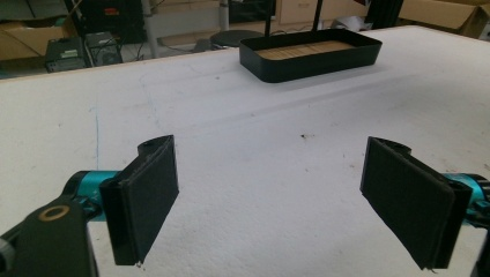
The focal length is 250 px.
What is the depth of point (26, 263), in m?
0.04
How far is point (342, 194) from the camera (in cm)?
17.9
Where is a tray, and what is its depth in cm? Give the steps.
Location: (327, 54)
Opposite edges: (241, 62), (379, 47)
Size in the image = sqrt((379 - 241)^2 + (62 - 47)^2) = 139 px
Real size ≈ 20.3 cm
Distance = focal length * real size / size in the image = 250 * 20.3 / 139 = 36.5 cm
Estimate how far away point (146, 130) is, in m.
0.24
